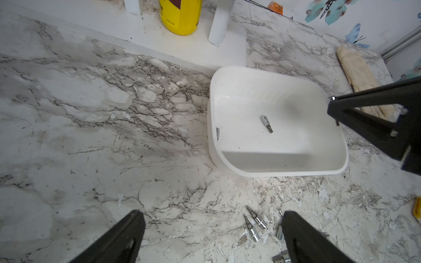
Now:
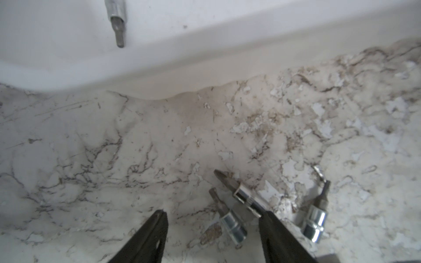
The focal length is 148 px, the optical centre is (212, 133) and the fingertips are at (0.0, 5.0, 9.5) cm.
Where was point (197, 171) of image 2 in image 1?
[238, 207]
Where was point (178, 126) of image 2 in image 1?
[232, 185]
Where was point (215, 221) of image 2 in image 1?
[244, 233]
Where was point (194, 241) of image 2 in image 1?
[235, 243]
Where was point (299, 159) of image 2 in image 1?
[274, 207]
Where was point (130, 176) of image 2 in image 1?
[208, 206]
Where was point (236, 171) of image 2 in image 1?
[253, 209]
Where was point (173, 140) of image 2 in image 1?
[230, 192]
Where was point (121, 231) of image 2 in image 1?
[199, 238]
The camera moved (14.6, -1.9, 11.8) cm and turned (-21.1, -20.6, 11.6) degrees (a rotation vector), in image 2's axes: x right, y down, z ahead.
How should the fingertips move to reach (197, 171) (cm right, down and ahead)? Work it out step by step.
In image 1: (238, 207)
Lens distortion: small
With the camera's turn undone = (238, 207) rotated by (21.1, 20.6, -11.6) degrees = (304, 141)
Disparity in x = 304 - 197 = 107 px
Pixels from centre = 304 - 212 = 92 px
Depth = (focal length · move right - pixels from centre · move ahead) / disparity = (148 · 14.6 - 92 · 11.8) / 107 = (2160.8 - 1085.6) / 107 = 1075.2 / 107 = 10.0 cm
Right of the camera ≈ -1.0 cm
Down from the camera ≈ 2.4 cm
From the fingertips = (right, down, depth) - fingertips = (-1.0, 2.4, 10.0) - (0.0, 5.0, 9.5) = (-1.0, -2.6, 0.5) cm
Between the fingers? no
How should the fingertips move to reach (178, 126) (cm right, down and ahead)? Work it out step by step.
In image 1: (232, 185)
Lens distortion: small
With the camera's turn undone = (232, 185) rotated by (21.1, 20.6, -11.6) degrees = (295, 120)
Disparity in x = 295 - 178 = 117 px
Pixels from centre = 295 - 212 = 83 px
Depth = (focal length · move right - pixels from centre · move ahead) / disparity = (148 · 14.6 - 83 · 11.8) / 117 = (2160.8 - 979.4) / 117 = 1181.4 / 117 = 10.1 cm
Right of the camera = (x - centre x) · depth / focal length = (178 - 212) · 10.1 / 148 = -2.3 cm
Down from the camera = (y - centre y) · depth / focal length = (126 - 133) · 10.1 / 148 = -0.5 cm
From the fingertips = (right, down, depth) - fingertips = (-2.3, -0.5, 10.1) - (0.0, 5.0, 9.5) = (-2.3, -5.5, 0.6) cm
Between the fingers? no
